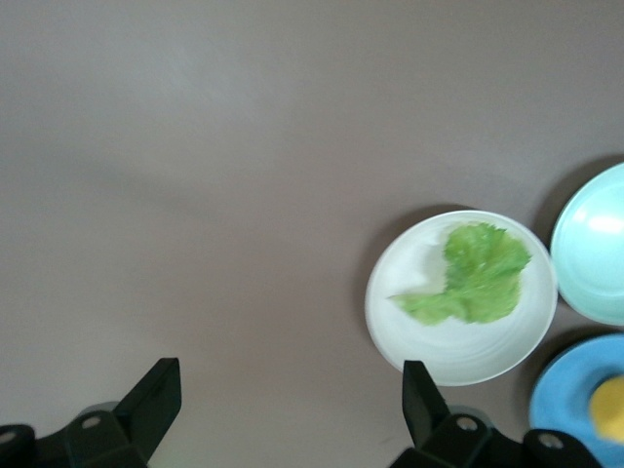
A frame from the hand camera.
In a 180-degree rotated copy of this photo, is the gripper to the right of the green lettuce? Yes.
Sweeping right in the camera image, does the gripper travel toward or away from the green lettuce? Toward.
